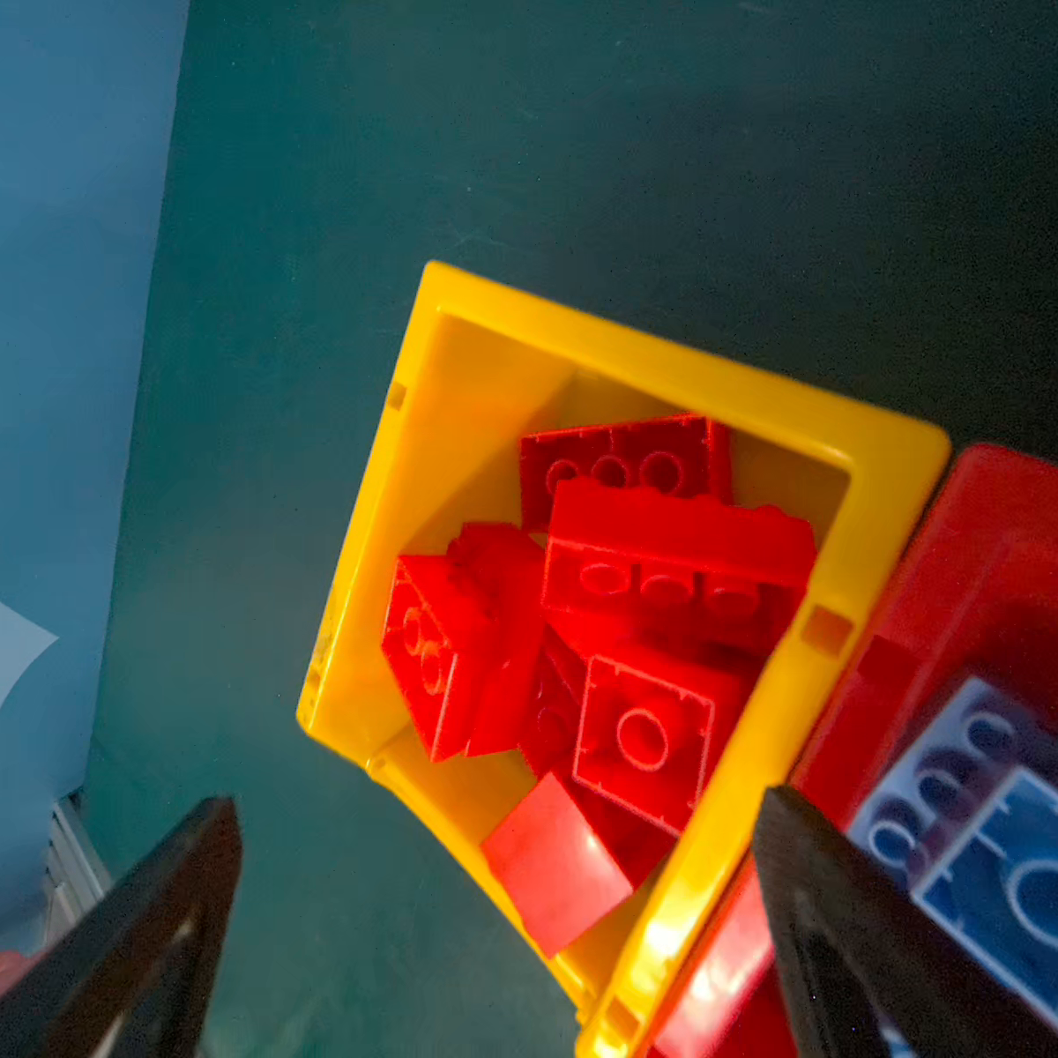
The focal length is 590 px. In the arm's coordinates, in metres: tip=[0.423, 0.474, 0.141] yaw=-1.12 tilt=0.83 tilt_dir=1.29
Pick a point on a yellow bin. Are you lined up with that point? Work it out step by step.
Yellow bin: at (509, 365)
Where the gripper would land if lowered straight down: (611, 737)
Error right in the image ≈ -0.033 m
Error up in the image ≈ 0.087 m
Image right, in the arm's axes = (cos(yaw), sin(yaw)) = (cos(-1.12), sin(-1.12)) = (0.436, -0.900)
Image up, in the arm's axes = (-sin(yaw), cos(yaw)) = (0.900, 0.436)
Move = error right * image right + error up * image up = -0.033 * (0.436, -0.900) + 0.087 * (0.900, 0.436) = (0.064, 0.068) m
Goal = tip + move = (0.423, 0.474) + (0.064, 0.068) = (0.487, 0.542) m
Length of the move = sqrt(0.064^2 + 0.068^2) = 0.093 m
Lined up (within 0.02 m)? 0.093 >= 0.02, so no
